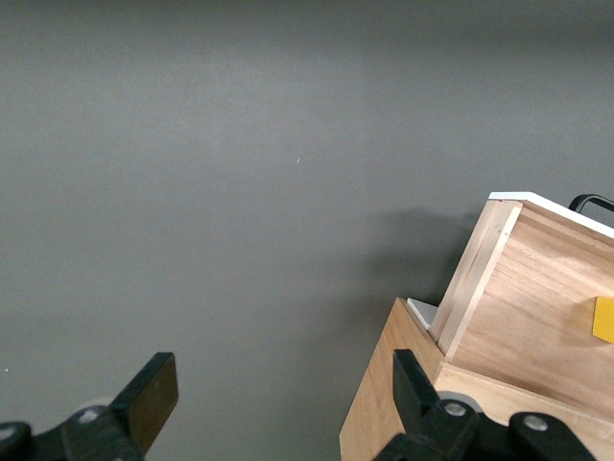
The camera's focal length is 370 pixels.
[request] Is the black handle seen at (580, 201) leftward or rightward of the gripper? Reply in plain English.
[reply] Right, judging by the image.
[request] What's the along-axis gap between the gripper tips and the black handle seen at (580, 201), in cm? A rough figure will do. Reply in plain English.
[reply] About 24 cm.
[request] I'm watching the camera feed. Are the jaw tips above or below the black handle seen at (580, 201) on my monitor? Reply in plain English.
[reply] In the 2D image, the jaw tips are below the black handle seen at (580, 201).
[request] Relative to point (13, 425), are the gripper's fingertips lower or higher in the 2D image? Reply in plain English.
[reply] In the 2D image, the gripper's fingertips appear higher than point (13, 425).
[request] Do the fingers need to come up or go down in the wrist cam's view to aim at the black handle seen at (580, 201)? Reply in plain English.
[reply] Shift up, then it points at the black handle seen at (580, 201).
